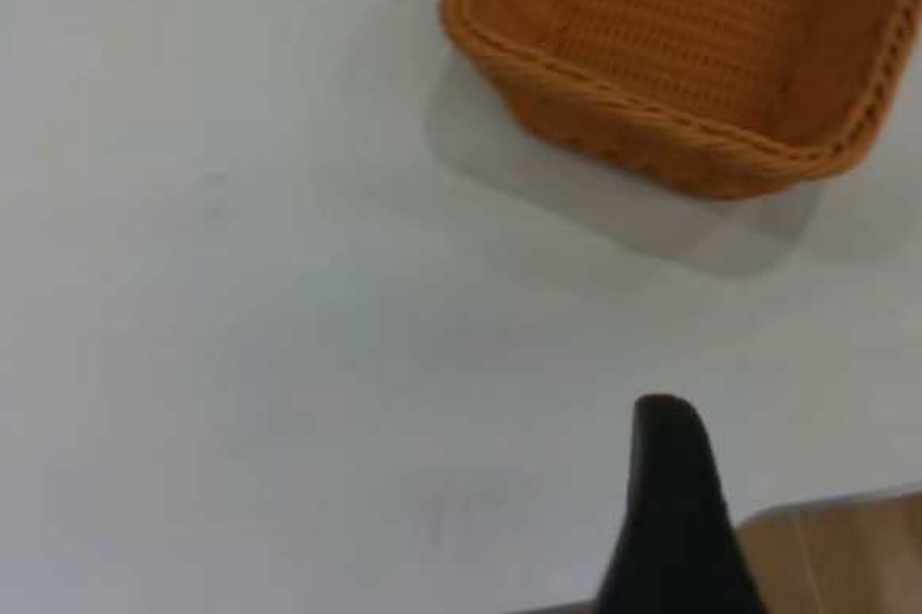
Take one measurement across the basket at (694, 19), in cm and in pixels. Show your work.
Physical span ≈ 20.2 cm
Edges: (445, 25), (918, 25)
Span in the image = 918 - 445 = 473 px
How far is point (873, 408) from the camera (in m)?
0.445
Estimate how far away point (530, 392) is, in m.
0.446
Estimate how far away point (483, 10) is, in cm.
44.5
